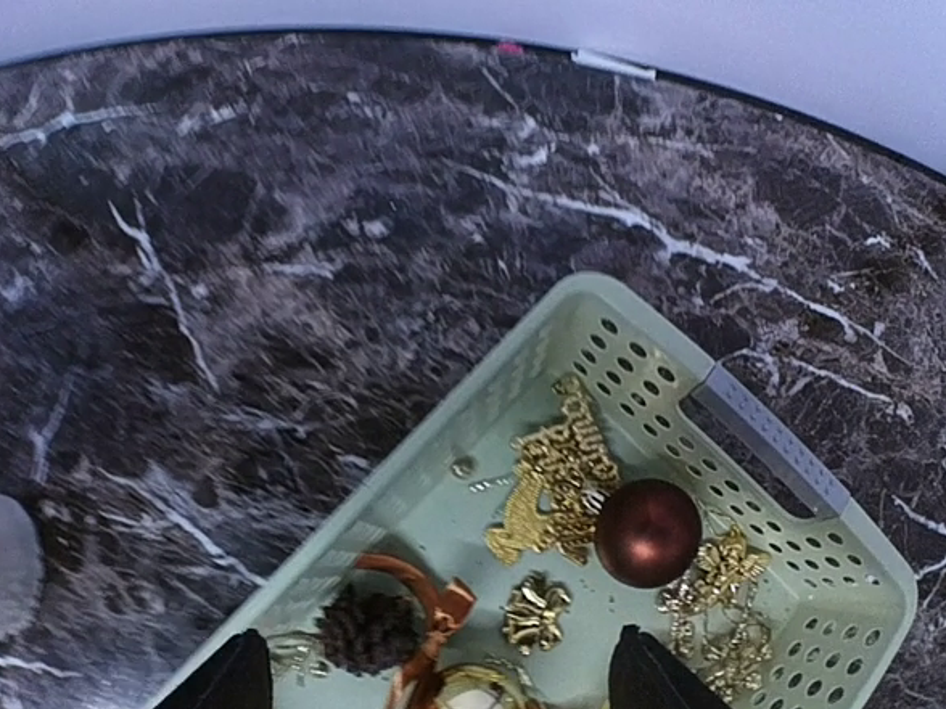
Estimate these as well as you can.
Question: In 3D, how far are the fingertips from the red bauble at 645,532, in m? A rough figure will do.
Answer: 0.15 m from the fingertips.

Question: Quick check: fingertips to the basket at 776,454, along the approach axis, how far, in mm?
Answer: Around 91 mm forward.

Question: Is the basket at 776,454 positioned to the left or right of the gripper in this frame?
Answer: Going by the photo, right.

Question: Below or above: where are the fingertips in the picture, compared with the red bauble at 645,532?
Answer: The fingertips appear below the red bauble at 645,532 in the picture.

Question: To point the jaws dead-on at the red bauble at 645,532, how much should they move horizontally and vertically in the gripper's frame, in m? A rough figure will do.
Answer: Move the gripper 0.08 m right and 0.06 m down.

